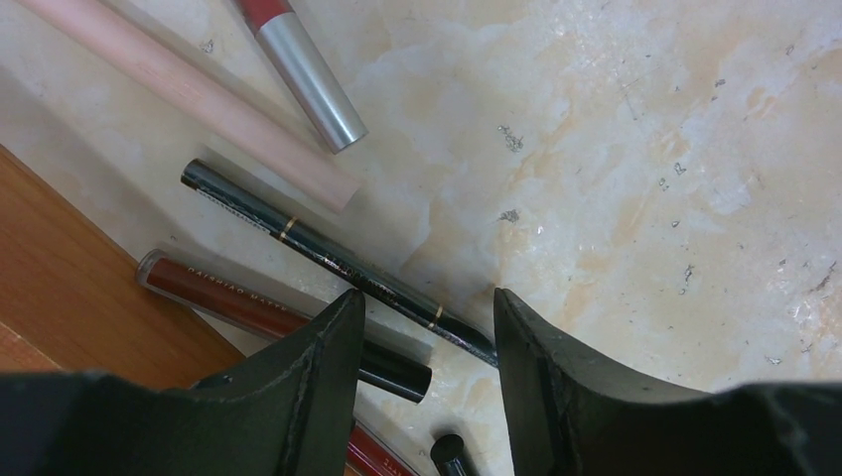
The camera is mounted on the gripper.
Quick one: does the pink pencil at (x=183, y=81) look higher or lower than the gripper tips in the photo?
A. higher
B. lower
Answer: A
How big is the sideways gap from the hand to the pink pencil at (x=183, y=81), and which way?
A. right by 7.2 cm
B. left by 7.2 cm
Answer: B
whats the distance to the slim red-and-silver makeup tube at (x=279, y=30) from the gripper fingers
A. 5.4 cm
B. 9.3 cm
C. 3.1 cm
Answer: B
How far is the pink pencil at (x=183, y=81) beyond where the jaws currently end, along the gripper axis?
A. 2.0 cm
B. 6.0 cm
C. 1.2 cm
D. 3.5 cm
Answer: D
